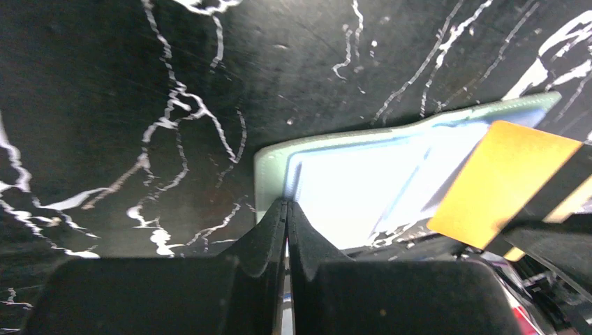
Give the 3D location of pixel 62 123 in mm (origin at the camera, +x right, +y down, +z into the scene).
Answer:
(-62, -13, 81)

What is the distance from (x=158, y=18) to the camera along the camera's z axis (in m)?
0.068

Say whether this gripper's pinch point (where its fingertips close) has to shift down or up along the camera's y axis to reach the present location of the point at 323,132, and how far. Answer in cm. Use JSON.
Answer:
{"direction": "up", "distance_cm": 3.3}

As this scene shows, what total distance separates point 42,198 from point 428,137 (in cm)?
15.3

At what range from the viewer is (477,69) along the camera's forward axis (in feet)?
0.388

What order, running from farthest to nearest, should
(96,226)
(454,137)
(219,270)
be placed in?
1. (454,137)
2. (96,226)
3. (219,270)

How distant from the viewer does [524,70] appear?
0.421 feet

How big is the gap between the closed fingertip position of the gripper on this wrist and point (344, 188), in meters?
0.030

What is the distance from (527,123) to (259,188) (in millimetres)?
145

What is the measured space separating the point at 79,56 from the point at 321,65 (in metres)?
0.063

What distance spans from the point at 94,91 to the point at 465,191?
0.589ft

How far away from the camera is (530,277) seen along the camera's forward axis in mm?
402

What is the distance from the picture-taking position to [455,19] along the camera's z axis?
94mm

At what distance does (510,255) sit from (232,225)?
0.164 meters

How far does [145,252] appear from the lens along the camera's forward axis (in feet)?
0.500

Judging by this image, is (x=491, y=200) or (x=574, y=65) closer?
(x=574, y=65)

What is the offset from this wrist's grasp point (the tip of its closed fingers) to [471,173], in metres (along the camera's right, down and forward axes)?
(0.101, -0.016, 0.014)

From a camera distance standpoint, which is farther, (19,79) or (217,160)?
(217,160)

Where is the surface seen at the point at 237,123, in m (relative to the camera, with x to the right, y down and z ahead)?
(-0.018, -0.016, 0.101)

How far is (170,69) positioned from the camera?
78mm

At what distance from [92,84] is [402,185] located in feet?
0.487

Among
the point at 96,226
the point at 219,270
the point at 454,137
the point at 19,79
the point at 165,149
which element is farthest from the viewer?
the point at 454,137

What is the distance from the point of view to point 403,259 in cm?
36.9

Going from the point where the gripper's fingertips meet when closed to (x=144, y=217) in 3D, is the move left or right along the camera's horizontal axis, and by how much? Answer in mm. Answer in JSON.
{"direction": "left", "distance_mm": 60}

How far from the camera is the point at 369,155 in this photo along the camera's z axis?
13.4cm

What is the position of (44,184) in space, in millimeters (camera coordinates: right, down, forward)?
(-79, 5, 96)
